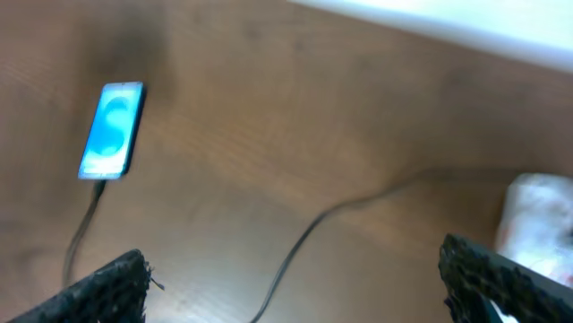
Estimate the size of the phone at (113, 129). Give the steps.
Real span: about 16.3 cm
Opposite edges: (101, 178), (125, 83)
Span in pixels = sqrt((125 - 101)^2 + (178 - 83)^2) = 98 px
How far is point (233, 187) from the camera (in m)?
0.412
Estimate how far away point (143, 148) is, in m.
0.448
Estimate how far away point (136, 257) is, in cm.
9.0
